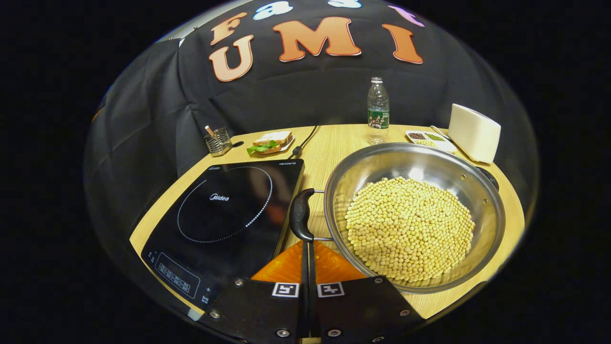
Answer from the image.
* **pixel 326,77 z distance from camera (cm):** 51
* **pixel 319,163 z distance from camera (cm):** 36
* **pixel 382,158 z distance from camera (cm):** 25
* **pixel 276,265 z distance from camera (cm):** 9
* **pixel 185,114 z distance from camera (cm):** 57
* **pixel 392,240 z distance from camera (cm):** 16
